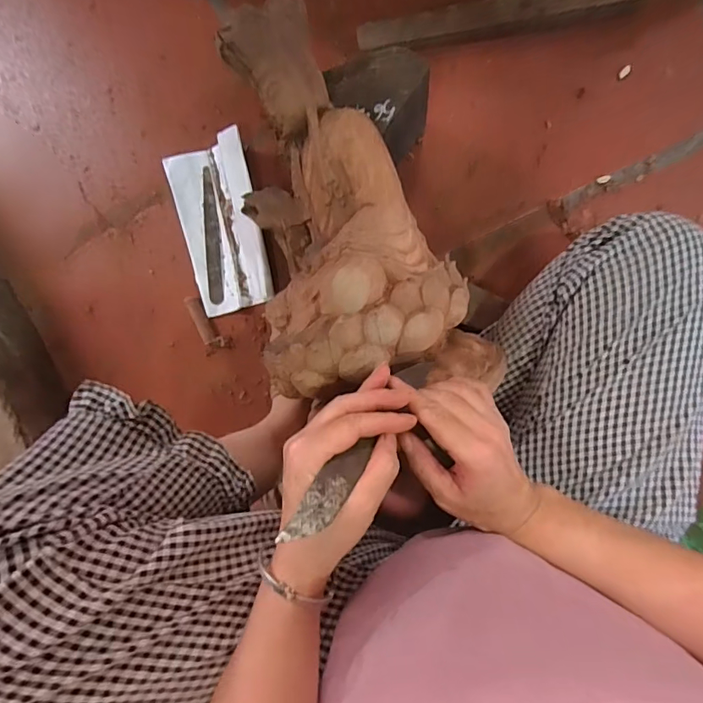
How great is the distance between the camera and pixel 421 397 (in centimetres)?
35.5

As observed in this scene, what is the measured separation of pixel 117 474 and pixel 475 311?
408 millimetres

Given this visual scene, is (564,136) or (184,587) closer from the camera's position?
(184,587)

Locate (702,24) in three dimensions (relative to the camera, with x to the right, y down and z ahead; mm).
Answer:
(401, -373, 545)

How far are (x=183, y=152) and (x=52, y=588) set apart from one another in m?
0.538

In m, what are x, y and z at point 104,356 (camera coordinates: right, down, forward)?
(-0.342, 0.007, 0.661)

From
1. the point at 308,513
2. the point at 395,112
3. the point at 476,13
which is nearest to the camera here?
the point at 308,513

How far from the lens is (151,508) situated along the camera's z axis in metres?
0.346

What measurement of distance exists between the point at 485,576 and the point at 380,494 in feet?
0.278

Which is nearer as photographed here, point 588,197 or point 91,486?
point 91,486

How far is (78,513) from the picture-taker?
11.87 inches

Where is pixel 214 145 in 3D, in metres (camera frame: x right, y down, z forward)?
(-0.177, -0.266, 0.622)

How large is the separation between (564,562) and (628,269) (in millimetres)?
257

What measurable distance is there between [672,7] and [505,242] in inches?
12.37

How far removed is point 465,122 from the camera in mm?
590

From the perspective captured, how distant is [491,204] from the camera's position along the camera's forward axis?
1.929 feet

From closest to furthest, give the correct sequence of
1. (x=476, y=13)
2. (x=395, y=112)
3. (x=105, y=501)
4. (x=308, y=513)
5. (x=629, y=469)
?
(x=308, y=513) < (x=105, y=501) < (x=629, y=469) < (x=395, y=112) < (x=476, y=13)

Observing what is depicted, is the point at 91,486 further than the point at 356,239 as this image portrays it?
No

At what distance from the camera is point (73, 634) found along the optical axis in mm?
262

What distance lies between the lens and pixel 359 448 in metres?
0.325

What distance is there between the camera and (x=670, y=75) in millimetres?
552

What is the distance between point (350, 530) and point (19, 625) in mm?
187

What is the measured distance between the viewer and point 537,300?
479 mm
